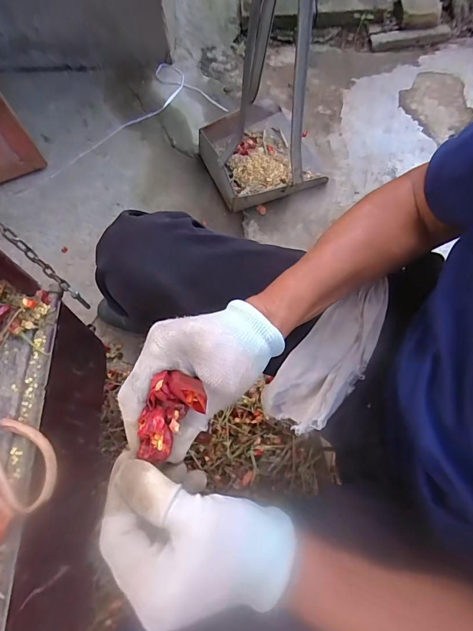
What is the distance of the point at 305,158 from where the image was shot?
985 mm

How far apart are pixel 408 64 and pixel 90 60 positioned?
0.939 meters

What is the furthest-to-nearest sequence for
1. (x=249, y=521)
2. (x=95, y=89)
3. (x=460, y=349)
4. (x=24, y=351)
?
(x=95, y=89) > (x=24, y=351) > (x=460, y=349) > (x=249, y=521)

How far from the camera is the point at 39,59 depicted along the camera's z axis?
1076 millimetres

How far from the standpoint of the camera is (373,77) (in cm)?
107.2

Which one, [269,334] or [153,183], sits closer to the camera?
[269,334]

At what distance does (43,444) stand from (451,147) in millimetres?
464

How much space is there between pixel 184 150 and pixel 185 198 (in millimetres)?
158

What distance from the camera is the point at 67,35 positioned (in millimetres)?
1007

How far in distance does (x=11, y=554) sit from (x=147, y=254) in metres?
0.303

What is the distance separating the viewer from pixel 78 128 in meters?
1.032

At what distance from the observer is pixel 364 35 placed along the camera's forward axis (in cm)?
106.8

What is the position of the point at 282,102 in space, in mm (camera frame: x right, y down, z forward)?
(135, -624, 1059)

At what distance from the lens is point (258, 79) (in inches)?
36.05

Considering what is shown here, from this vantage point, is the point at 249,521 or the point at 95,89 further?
the point at 95,89

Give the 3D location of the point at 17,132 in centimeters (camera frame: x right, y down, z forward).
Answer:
(-53.2, -44.4, 87.8)

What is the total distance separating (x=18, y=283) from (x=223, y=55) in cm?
110.6

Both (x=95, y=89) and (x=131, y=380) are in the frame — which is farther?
(x=95, y=89)

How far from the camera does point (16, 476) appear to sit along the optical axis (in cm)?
37.1

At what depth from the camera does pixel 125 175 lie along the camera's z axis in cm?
98.0

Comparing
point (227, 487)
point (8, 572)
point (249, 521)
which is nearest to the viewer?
point (249, 521)

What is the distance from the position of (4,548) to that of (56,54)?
4.129 ft

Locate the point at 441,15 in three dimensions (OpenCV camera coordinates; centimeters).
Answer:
(58.8, -86.4, 102.7)
